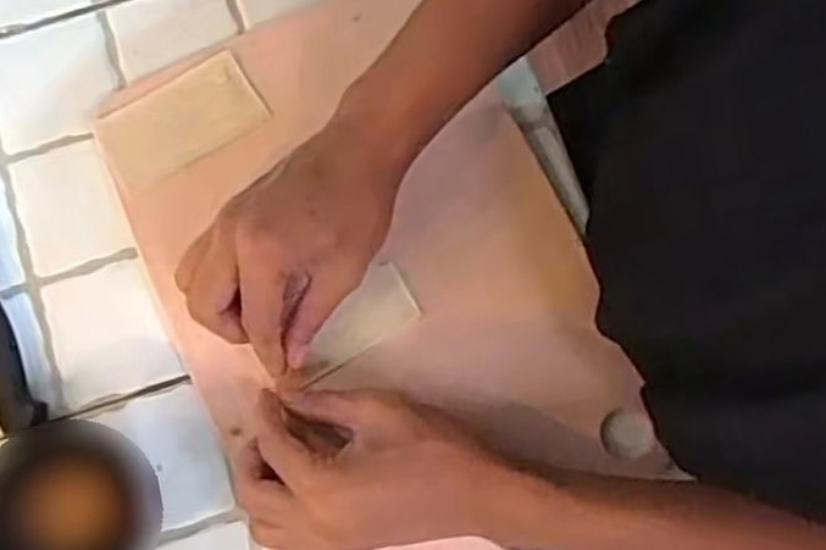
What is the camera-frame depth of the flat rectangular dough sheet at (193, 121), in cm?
52.9
